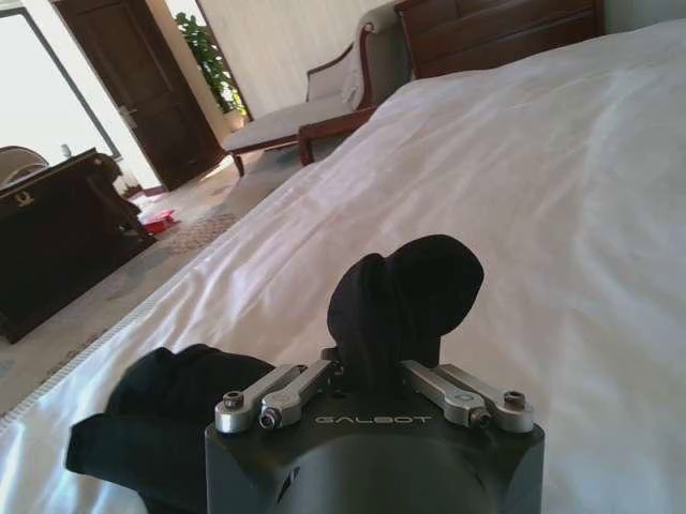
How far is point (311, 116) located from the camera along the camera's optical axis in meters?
3.351

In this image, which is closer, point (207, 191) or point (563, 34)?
point (563, 34)

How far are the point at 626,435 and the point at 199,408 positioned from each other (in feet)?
1.144

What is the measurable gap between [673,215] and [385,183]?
454 millimetres

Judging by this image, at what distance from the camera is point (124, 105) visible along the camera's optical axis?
4.414 meters

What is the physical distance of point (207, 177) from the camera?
4767 mm

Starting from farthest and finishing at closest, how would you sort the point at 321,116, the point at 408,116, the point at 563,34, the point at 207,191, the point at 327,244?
the point at 207,191
the point at 321,116
the point at 563,34
the point at 408,116
the point at 327,244

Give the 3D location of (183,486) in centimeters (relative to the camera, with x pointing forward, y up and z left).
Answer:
(34.4, -18.7, 12.7)

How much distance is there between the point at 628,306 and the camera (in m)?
0.378

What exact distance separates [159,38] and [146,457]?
5.383m

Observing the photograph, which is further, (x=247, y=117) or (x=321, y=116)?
(x=247, y=117)

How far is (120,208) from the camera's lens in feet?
11.408

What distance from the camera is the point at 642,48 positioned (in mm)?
937

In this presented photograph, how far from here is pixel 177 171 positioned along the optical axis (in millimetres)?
4867

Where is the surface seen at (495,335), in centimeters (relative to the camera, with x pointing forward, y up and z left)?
(40.9, -7.3, -15.4)

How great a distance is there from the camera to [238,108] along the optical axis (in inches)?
209.80

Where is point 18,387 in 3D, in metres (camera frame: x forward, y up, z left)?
(2.188, -0.664, 1.680)

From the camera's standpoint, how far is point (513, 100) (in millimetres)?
925

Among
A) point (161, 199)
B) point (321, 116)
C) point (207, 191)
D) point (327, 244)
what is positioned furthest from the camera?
point (161, 199)

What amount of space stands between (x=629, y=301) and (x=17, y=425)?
772mm

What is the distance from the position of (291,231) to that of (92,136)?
5.019 meters

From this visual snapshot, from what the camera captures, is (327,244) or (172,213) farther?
(172,213)

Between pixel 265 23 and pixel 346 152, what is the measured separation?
3.372 metres
